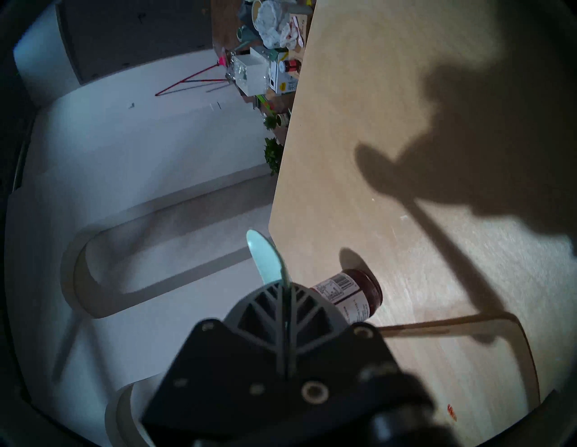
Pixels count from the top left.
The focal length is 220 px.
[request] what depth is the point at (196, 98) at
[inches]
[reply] 100.9 in.
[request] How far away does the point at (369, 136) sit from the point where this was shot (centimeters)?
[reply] 16.5 cm.
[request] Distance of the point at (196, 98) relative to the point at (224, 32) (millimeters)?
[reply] 1029 mm.
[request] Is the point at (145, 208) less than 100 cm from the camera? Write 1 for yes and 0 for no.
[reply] 0
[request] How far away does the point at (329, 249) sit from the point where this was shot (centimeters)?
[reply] 29.5 cm.
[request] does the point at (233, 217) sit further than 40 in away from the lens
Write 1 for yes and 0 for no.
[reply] 1
